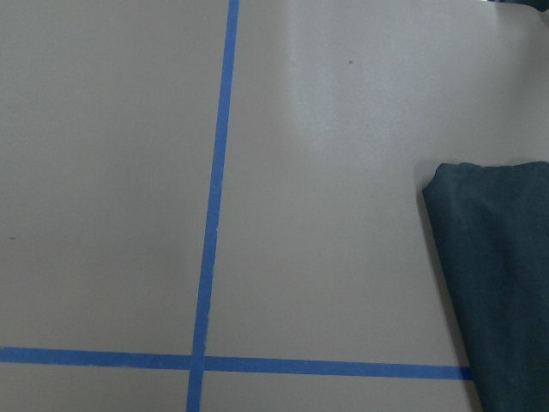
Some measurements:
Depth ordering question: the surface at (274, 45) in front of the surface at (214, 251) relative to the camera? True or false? False.
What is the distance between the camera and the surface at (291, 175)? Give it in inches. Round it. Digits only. 14
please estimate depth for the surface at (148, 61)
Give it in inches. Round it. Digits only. 14
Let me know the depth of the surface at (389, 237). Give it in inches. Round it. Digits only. 14
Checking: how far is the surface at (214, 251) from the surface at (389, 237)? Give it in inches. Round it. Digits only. 6
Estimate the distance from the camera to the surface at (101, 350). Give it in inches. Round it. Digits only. 11
